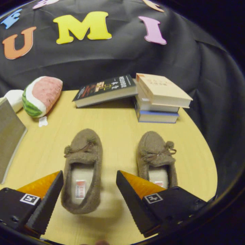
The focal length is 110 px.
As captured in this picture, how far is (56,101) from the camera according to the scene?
0.467 metres

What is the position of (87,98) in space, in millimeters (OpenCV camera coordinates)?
(-128, -108, 395)

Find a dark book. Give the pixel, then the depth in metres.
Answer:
(106, 90), 0.399 metres

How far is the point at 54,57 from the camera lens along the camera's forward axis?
48.0cm

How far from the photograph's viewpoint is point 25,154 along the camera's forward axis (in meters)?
0.199

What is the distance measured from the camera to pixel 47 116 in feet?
1.172

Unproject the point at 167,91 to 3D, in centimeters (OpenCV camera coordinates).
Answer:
(17.9, -13.2, 37.4)

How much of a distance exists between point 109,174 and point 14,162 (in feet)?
0.868

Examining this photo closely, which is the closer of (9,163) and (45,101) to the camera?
(9,163)

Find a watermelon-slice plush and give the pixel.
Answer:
[42, 95]

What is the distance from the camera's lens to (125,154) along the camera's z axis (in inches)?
10.56

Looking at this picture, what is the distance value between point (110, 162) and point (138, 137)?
4.99 inches

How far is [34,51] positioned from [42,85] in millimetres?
430

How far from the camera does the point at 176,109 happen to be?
390mm

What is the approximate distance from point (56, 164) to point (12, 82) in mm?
854

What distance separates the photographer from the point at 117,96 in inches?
15.86

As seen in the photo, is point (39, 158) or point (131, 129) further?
point (131, 129)

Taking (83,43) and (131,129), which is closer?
(131,129)

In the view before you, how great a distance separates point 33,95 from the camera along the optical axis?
11.75 inches
